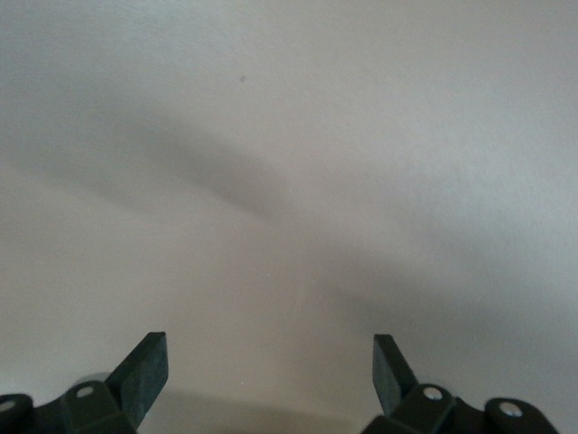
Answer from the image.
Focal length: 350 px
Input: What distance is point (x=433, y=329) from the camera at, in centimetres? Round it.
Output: 32 centimetres
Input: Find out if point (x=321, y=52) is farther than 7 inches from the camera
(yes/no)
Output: yes
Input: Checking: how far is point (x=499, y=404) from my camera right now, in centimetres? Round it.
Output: 10 centimetres
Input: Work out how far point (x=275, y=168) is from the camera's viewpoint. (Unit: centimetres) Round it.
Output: 28 centimetres
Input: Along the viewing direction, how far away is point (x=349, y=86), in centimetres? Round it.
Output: 26 centimetres
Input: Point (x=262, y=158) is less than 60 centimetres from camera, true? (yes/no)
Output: yes
